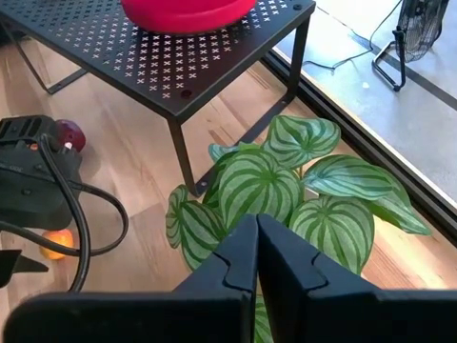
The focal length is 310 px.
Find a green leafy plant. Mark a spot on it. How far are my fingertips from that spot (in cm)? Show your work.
Where the fingertips would meet: pixel (261, 224), depth ≈ 10.9 cm
Green leafy plant: pixel (259, 184), depth ≈ 20.5 cm
Forward = object depth - fingertip depth = 20.5 - 10.9 = 9.6 cm
Right of the fingertips ≈ 0.8 cm
Down from the fingertips ≈ -1.0 cm
Distance = √(forward² + right² + down²) = √(9.6² + 0.8² + (-1.0)²) = 9.7 cm
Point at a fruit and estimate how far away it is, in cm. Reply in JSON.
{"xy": [70, 134], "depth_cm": 37.6}
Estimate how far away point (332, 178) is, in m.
0.20
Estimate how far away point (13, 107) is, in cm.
46.4
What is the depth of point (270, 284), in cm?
8.3
